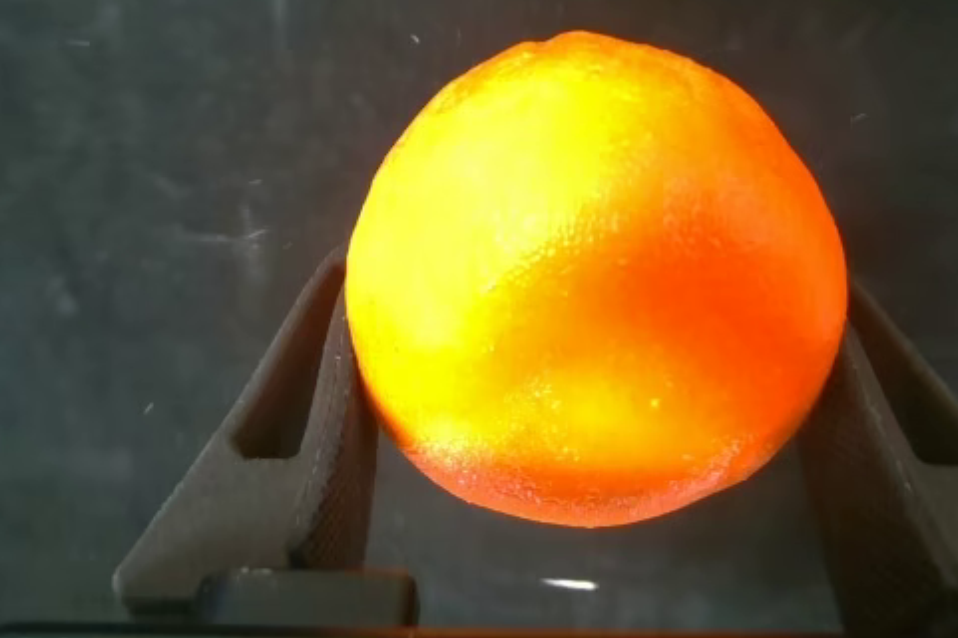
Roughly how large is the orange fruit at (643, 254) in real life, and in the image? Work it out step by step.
True size ≈ 6.9 cm
Edges: (369, 392), (807, 173)
Size in pixels = sqrt((807 - 369)^2 + (392 - 173)^2) = 490 px
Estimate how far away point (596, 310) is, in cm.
7.8
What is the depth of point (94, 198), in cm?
17.5
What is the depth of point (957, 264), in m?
0.179
